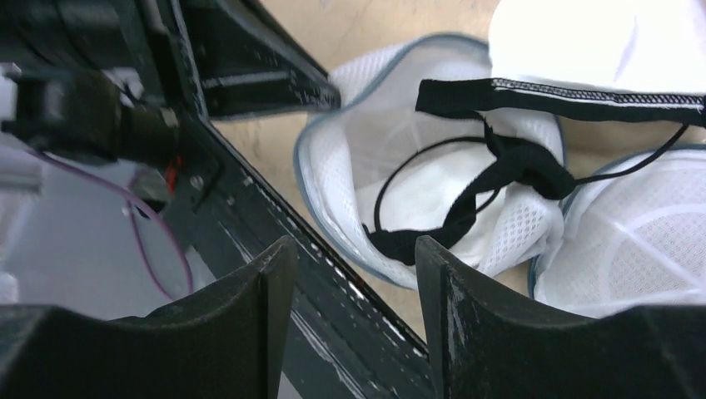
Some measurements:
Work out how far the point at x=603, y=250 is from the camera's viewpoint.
21.6cm
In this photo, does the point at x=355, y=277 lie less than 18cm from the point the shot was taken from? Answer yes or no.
No
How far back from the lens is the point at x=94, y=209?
51.9cm
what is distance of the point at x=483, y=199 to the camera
20.2cm
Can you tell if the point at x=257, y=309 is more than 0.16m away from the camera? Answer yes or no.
No
